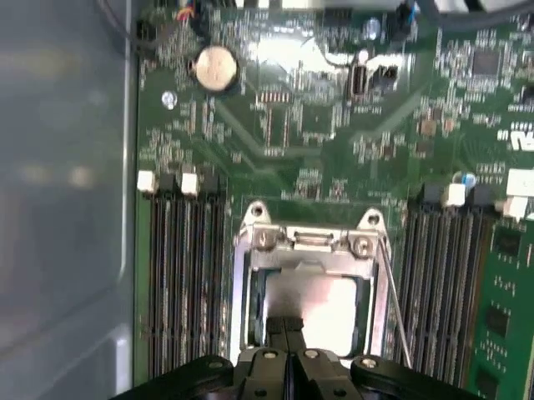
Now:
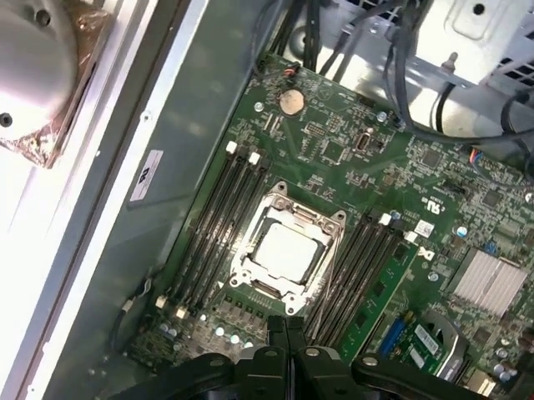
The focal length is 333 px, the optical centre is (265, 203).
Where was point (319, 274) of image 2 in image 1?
[378, 326]
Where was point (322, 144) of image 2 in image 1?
[294, 115]
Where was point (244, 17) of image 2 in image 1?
out of view
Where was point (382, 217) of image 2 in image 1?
[448, 193]
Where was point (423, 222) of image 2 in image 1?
[516, 172]
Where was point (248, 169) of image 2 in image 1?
[193, 205]
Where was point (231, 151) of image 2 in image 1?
[149, 187]
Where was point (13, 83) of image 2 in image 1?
out of view
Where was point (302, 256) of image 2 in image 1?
[337, 310]
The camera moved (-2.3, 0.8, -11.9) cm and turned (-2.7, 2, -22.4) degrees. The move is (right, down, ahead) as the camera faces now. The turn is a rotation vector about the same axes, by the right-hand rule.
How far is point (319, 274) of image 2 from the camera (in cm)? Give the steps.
Same point in image 1: (378, 326)
Lens distortion: small
With the camera's turn undone = (378, 326) rotated by (2.7, -2, 22.4) degrees = (313, 338)
Parallax in y = 338 - 274 = 64 px
Pixels from centre = 338 - 203 = 135 px
Depth = (focal length × move down - pixels from centre × move ahead) / parallax = (333 × 0.8 - 135 × (-11.9)) / 64 = (266.4 - (-1606.5)) / 64 = 1872.9 / 64 = 29.3 cm
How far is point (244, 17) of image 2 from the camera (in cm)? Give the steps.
Same point in image 1: out of view, so can't triangulate
Depth ≈ 20.3 cm
